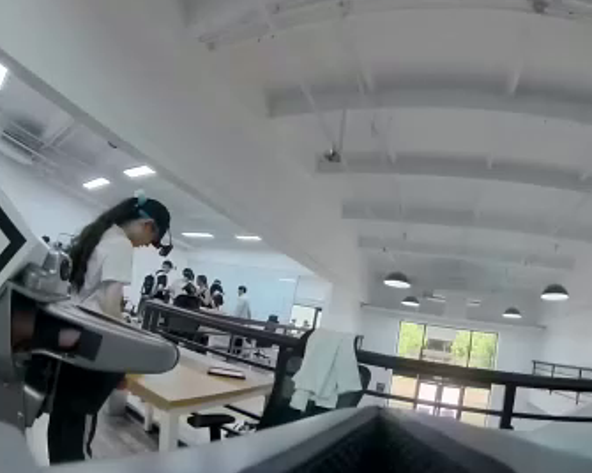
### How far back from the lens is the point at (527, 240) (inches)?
162.9 in

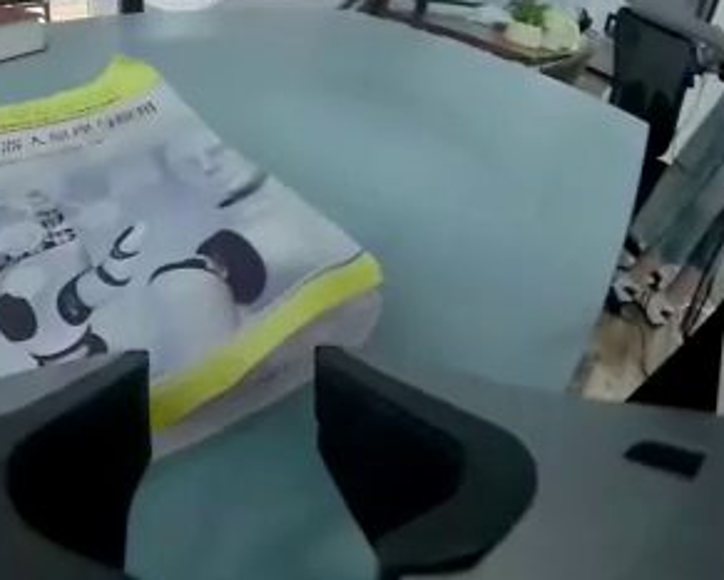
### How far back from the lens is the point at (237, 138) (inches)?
9.8 in

